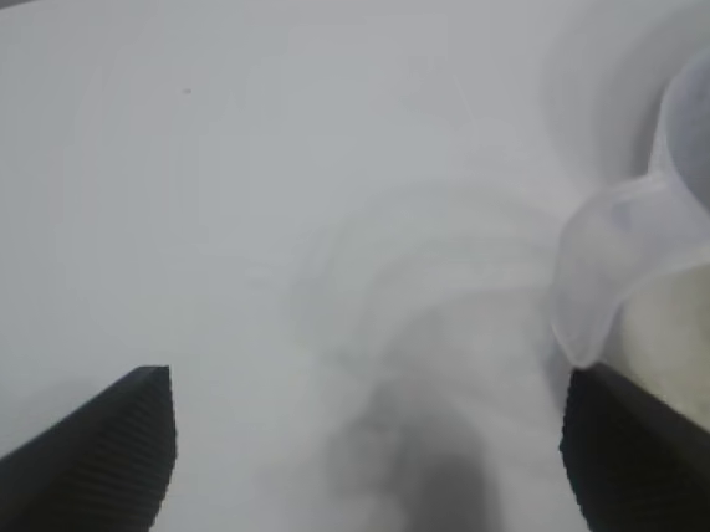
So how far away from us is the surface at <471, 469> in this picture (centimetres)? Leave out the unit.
16.7

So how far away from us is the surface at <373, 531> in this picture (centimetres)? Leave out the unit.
16.2

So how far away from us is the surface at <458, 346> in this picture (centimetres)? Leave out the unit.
18.9

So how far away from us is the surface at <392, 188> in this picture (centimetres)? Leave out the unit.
23.4

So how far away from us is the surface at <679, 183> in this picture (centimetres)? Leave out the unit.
20.3

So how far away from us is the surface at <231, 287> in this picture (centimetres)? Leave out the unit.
21.7

